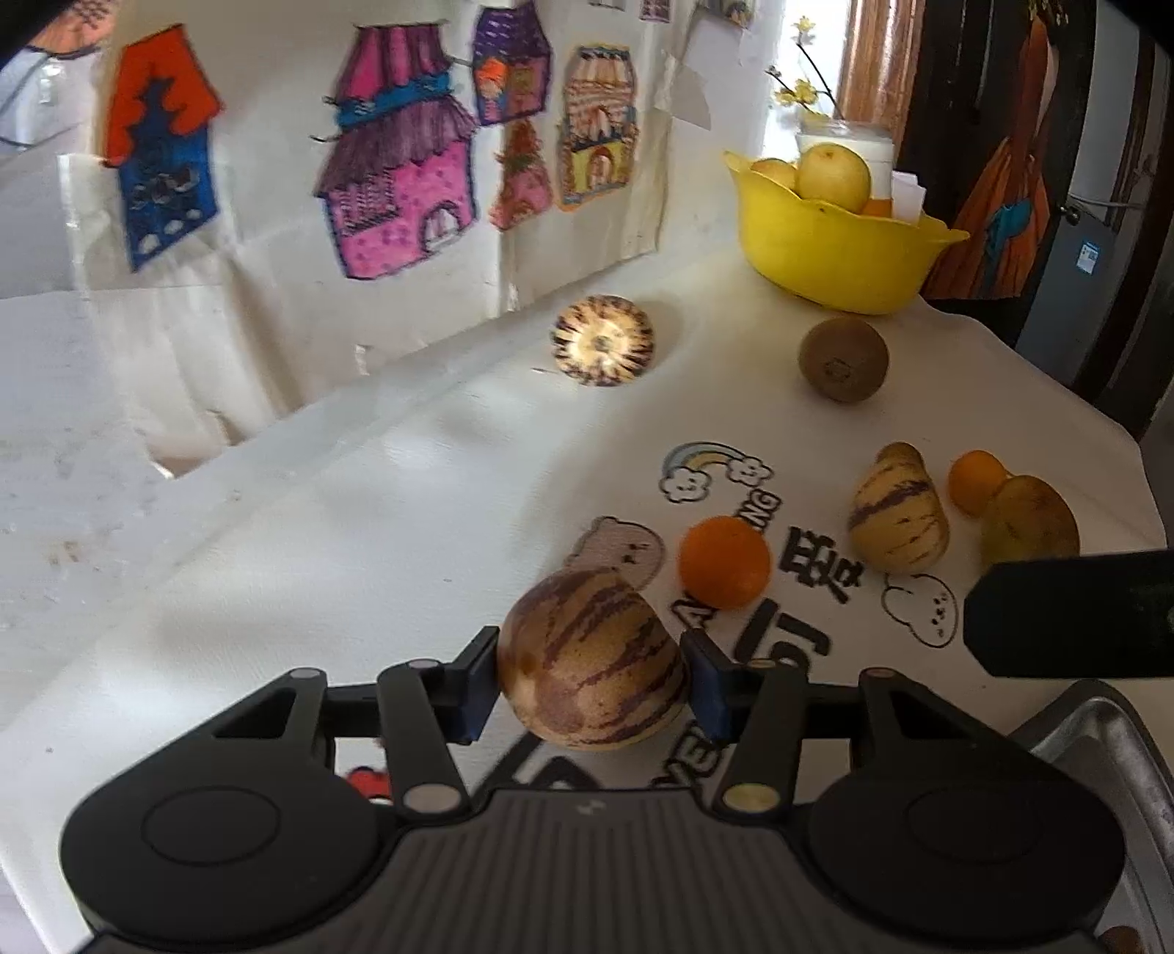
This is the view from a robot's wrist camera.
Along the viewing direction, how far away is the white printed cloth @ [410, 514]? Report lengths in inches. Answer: 8.3
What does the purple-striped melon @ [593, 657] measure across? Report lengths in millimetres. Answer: 43
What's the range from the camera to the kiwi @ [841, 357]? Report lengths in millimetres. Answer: 276
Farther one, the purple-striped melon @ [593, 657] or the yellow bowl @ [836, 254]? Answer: yellow bowl
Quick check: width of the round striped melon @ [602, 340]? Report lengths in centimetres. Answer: 5.1
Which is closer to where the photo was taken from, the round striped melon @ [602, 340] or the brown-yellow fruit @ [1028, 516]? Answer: brown-yellow fruit
